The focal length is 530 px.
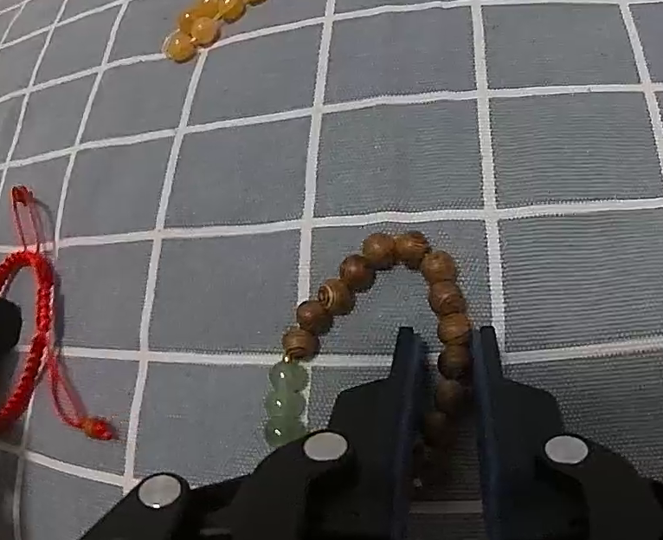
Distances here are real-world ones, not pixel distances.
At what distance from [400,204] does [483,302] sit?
0.113ft

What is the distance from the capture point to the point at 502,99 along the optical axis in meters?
0.141

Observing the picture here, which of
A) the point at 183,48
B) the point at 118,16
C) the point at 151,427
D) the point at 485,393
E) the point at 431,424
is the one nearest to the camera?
the point at 485,393

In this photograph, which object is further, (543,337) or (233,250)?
(233,250)

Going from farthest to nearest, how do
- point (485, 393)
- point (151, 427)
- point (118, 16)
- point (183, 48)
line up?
1. point (118, 16)
2. point (183, 48)
3. point (151, 427)
4. point (485, 393)

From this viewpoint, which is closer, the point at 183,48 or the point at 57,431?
the point at 57,431

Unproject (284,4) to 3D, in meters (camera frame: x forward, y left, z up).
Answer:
(0.177, 0.021, 0.095)

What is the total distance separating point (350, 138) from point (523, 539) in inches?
4.61

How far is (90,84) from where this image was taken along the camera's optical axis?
0.646 ft

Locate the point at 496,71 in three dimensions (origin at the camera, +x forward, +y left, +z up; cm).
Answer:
(14.4, -4.7, 5.8)

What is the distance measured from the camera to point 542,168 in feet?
0.432

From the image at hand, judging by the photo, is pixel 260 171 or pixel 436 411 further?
pixel 260 171

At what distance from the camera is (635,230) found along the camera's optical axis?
0.119 meters

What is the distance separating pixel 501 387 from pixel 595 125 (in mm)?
82

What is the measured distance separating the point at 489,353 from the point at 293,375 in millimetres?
49

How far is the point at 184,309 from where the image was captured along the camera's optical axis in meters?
0.149

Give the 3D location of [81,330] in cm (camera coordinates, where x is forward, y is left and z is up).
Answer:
(15.9, 8.1, -2.1)

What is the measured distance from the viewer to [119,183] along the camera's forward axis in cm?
17.4

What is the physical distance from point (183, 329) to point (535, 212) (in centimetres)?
10.1

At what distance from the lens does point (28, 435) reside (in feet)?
0.499

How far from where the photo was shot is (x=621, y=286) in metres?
0.115

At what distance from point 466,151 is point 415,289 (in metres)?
0.041

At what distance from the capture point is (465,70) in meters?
0.147
